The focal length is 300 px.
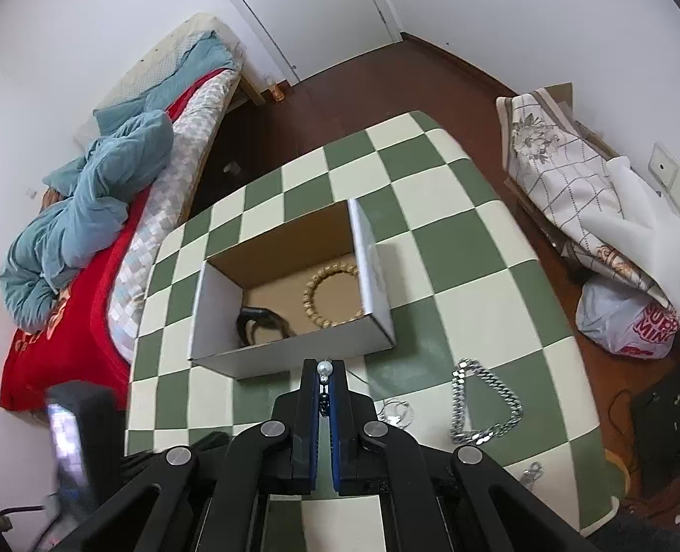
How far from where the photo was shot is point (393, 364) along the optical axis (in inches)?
9.90

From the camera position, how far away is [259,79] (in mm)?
1900

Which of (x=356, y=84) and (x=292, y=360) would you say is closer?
(x=292, y=360)

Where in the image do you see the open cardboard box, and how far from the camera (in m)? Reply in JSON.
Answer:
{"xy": [276, 351], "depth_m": 0.243}

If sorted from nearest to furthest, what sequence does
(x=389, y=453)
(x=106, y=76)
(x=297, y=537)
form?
(x=389, y=453) → (x=297, y=537) → (x=106, y=76)

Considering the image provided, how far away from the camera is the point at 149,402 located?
0.35 meters

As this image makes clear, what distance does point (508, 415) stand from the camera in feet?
0.62

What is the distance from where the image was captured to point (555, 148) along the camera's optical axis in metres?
0.54

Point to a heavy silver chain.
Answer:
[485,405]

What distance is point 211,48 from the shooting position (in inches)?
56.62

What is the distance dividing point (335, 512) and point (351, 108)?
1.64 m

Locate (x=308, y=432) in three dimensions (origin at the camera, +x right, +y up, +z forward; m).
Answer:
(-0.008, -0.042, 0.074)

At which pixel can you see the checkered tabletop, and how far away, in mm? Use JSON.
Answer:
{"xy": [473, 262], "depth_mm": 268}

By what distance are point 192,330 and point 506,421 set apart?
0.29m

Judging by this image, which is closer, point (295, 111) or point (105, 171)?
point (105, 171)

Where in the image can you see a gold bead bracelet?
[325,296]

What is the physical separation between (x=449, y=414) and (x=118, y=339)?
22.63 inches

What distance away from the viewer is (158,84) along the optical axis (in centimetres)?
161.7

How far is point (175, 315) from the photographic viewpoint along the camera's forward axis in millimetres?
412

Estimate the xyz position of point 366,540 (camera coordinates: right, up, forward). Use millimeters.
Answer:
(26, -213, 175)

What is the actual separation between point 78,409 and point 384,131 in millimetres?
483
